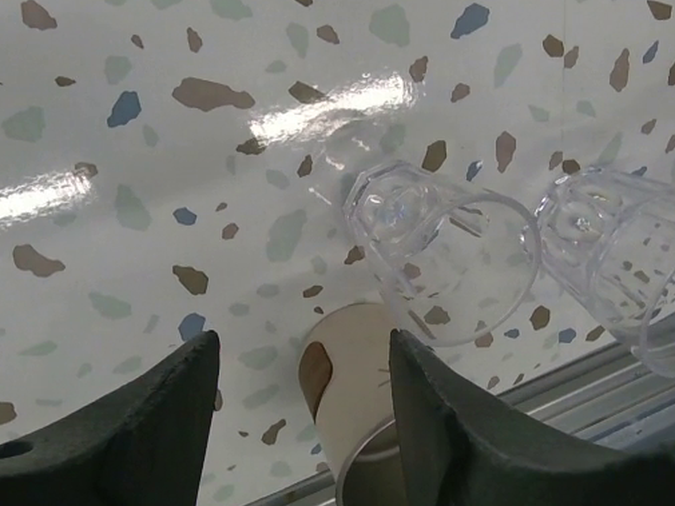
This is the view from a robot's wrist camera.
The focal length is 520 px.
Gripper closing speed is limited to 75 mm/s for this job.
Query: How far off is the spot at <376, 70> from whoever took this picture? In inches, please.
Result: The range from the camera to the spot at <376, 70> is 8.7 inches.
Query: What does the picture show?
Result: A dark gripper is over a speckled surface with two clear cups and a beige cup on it.
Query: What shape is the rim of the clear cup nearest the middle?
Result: Its rim is round.
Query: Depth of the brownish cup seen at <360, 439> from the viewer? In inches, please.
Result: The brownish cup seen at <360, 439> is at a depth of 7.9 inches.
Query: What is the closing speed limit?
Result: 75 mm/s
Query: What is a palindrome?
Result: It is a word or phrase that reads the same forwards and backwards.
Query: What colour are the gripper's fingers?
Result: Black or dark grey
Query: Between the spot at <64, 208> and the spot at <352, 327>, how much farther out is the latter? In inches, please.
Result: The range offset of the spot at <352, 327> beyond the spot at <64, 208> is 2.1 inches.
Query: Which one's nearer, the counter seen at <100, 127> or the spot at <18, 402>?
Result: Between the counter seen at <100, 127> and the spot at <18, 402>, the one closer to the camera is the counter seen at <100, 127>.
